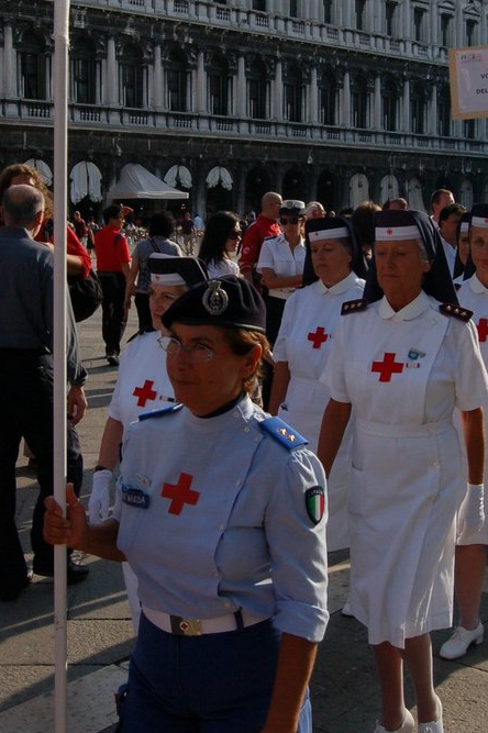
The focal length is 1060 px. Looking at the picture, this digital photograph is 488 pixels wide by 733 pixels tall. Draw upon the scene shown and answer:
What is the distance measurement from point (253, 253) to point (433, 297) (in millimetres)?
6189

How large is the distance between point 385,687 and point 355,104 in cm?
5047

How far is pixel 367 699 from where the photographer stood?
411 centimetres

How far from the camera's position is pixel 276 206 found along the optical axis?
9719mm

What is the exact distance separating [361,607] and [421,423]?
66 centimetres

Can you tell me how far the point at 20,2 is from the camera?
124 ft

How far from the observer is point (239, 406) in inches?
93.6

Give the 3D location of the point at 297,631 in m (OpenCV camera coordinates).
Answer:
(0.11, 0.55, 2.25)

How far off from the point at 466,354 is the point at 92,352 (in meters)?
10.2

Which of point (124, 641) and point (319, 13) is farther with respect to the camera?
point (319, 13)

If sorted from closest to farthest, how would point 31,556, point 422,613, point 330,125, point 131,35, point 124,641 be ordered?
point 422,613 → point 124,641 → point 31,556 → point 131,35 → point 330,125

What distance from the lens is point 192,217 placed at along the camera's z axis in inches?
1704

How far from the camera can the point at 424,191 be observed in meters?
55.3

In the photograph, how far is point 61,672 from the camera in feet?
8.83

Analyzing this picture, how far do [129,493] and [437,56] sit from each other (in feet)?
187

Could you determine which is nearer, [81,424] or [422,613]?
[422,613]

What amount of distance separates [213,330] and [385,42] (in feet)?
177

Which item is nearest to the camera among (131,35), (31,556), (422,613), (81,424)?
(422,613)

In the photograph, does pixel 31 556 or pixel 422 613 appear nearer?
pixel 422 613

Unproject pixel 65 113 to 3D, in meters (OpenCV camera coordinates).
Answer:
(-0.47, -0.67, 2.80)

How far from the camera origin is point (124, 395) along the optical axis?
12.5 feet

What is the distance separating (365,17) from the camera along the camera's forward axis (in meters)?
52.2

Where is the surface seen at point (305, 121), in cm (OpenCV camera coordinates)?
(283, -1139, 4885)
